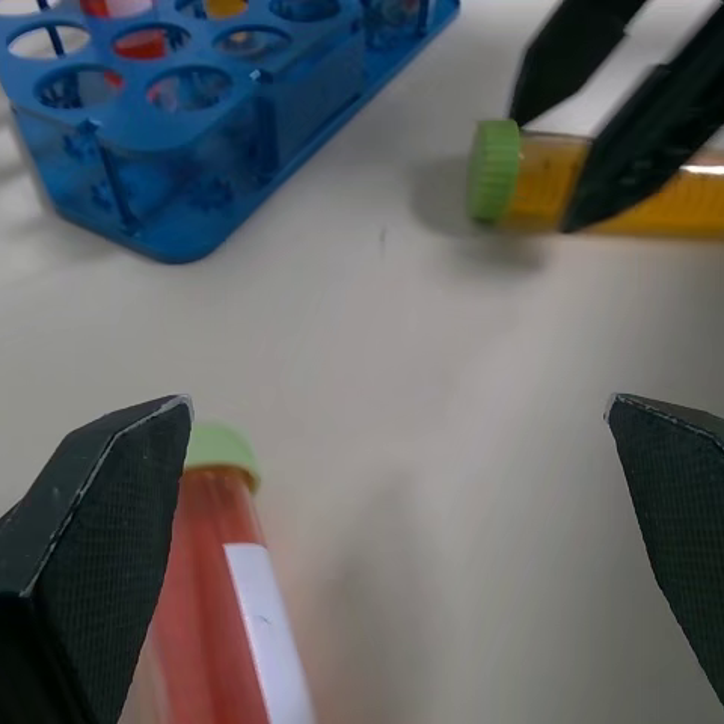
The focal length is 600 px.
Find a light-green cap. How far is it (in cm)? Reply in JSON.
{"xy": [493, 159], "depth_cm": 19.7}
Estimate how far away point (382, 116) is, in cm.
26.6
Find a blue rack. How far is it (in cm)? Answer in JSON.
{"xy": [159, 150], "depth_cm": 17.6}
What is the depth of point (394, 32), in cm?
29.7
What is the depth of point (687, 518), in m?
0.08
